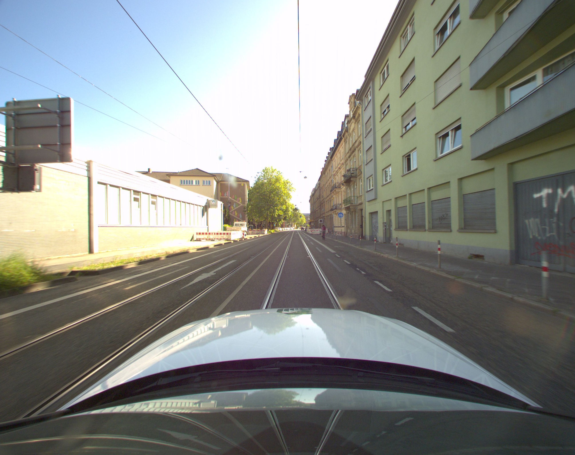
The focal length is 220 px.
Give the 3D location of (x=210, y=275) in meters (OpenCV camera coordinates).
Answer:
(-2.59, 1.56, 6.88)

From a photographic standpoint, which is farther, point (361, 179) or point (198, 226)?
point (198, 226)

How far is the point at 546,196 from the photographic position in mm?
6560

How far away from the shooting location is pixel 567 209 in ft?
19.9

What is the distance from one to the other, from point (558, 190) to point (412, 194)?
7.77 meters

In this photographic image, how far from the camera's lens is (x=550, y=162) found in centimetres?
643

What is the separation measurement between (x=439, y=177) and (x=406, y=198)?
142 inches

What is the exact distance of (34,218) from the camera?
10.3 metres

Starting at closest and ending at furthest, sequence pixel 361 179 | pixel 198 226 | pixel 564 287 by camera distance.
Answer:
pixel 564 287 < pixel 361 179 < pixel 198 226

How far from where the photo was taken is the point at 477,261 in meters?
8.48

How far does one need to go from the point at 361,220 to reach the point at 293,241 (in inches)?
329

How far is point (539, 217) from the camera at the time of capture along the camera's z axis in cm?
676

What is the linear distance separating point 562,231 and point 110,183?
2200 cm

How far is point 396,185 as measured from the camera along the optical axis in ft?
52.3

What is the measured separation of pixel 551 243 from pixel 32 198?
20.6m

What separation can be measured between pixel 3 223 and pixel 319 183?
195 feet

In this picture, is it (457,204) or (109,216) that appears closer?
(457,204)

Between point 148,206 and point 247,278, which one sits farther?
point 148,206

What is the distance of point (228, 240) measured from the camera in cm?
2681

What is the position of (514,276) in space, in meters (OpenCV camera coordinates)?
(6.28, 1.40, 6.07)

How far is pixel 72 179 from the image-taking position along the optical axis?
477 inches

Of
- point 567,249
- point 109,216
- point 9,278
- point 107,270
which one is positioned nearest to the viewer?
point 9,278

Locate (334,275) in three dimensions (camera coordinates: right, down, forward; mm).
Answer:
(1377, 1550, 6827)
